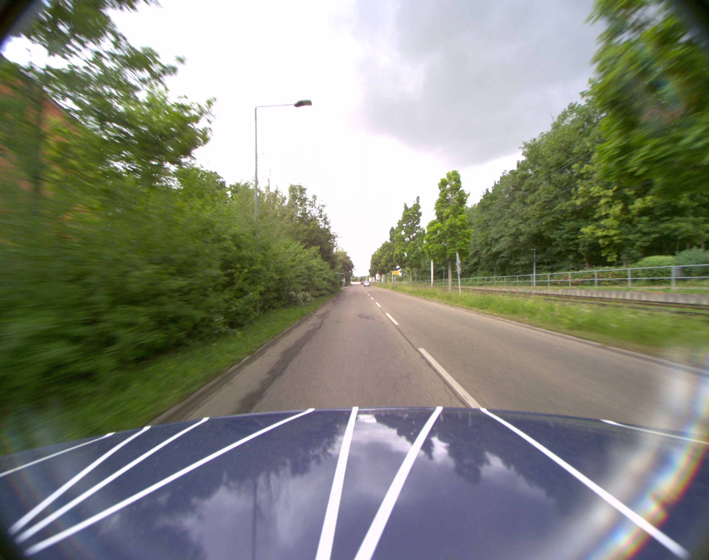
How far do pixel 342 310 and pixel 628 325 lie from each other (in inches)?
437

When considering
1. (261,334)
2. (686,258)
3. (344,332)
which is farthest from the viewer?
(686,258)

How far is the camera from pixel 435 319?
1005 cm

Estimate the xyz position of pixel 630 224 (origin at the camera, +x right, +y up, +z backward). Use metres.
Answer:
(21.30, 4.49, -19.31)

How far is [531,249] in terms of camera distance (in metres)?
26.7

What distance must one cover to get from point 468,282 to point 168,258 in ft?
150

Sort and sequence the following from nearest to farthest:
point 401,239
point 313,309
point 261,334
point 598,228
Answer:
point 261,334 < point 313,309 < point 598,228 < point 401,239

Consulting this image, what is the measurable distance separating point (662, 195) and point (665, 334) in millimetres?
2879

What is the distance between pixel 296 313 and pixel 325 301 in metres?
7.25

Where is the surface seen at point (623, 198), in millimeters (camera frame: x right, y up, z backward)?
(20160, 6375, -18764)

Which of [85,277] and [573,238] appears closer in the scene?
[85,277]

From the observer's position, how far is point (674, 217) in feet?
55.7

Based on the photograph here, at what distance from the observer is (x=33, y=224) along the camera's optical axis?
2.20 metres

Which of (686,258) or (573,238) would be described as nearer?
(686,258)

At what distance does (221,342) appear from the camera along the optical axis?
20.3 ft

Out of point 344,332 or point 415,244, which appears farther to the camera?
point 415,244

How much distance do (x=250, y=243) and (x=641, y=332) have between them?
10243mm

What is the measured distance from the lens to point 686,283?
14.5 m

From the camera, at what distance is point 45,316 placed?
2.69 m

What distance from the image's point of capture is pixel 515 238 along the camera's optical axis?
27244 millimetres

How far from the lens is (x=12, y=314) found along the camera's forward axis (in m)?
2.40

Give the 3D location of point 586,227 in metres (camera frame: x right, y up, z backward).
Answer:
(18.91, 4.49, -20.38)

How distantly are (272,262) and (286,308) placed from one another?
11.6 ft
